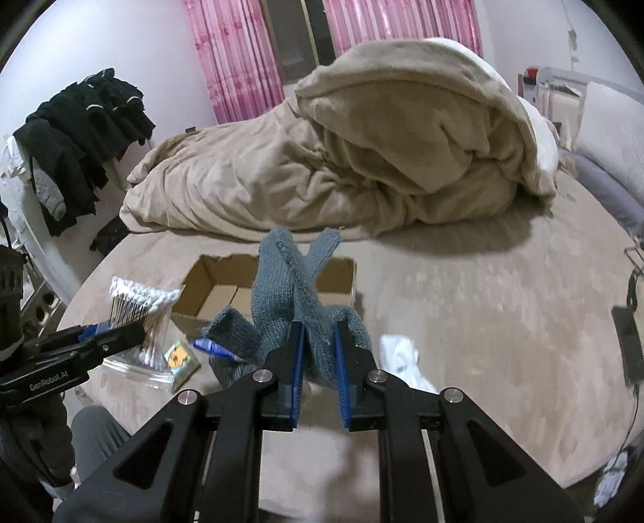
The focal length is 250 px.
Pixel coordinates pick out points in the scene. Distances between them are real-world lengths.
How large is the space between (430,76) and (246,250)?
44.6 cm

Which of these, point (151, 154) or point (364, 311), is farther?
point (151, 154)

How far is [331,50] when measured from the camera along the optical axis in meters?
1.94

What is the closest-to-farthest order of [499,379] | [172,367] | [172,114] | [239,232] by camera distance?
[499,379]
[172,367]
[239,232]
[172,114]

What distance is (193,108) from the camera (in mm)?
2150

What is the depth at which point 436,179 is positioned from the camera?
35.9cm

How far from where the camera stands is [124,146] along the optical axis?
1163 mm

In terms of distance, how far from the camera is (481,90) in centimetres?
20.8

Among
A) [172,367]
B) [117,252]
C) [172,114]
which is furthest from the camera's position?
[172,114]

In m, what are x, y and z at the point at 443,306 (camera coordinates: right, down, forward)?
(0.173, 0.059, 0.310)

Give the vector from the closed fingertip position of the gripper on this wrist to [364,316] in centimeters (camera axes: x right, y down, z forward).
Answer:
(6.2, 3.5, 19.9)

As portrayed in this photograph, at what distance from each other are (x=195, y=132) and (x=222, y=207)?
56.2cm

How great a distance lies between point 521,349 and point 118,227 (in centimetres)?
193.4

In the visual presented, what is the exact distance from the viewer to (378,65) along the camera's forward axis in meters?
0.22

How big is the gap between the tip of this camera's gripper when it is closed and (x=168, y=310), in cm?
14.2

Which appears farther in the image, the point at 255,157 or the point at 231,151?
the point at 231,151

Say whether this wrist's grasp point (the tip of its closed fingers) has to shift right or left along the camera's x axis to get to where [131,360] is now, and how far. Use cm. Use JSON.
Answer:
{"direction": "left", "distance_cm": 16.1}

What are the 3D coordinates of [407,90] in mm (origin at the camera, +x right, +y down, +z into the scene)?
(109, -213, 236)

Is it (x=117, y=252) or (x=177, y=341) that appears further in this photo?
(x=117, y=252)

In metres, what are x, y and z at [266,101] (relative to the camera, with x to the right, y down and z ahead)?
(-0.580, -1.796, 2.283)

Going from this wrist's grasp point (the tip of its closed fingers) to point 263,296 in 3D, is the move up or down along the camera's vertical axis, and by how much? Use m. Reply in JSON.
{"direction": "up", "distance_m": 0.020}

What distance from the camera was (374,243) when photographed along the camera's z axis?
1.449 feet

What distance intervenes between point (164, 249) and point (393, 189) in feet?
1.89

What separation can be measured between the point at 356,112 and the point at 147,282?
0.55m

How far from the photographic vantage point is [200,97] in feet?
7.19

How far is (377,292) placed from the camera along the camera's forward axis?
0.36 meters

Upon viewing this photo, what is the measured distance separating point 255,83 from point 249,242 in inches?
101.27
